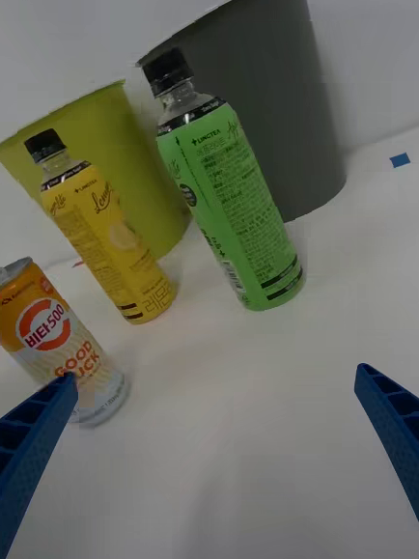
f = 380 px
Question: camera to the surface at (88, 370) distance pls
No need to be exact.
Answer: 28 cm

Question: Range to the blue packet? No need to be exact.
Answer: can't see any blue packet

Question: At which pixel can you see an orange can, and how far away, in centimeters?
Answer: (58, 340), 27 cm

Question: When you look at this photo, can you tell me which of the two, the surface at (295, 125) or the surface at (63, 527), is positioned farther away from the camera that took it?
Answer: the surface at (295, 125)

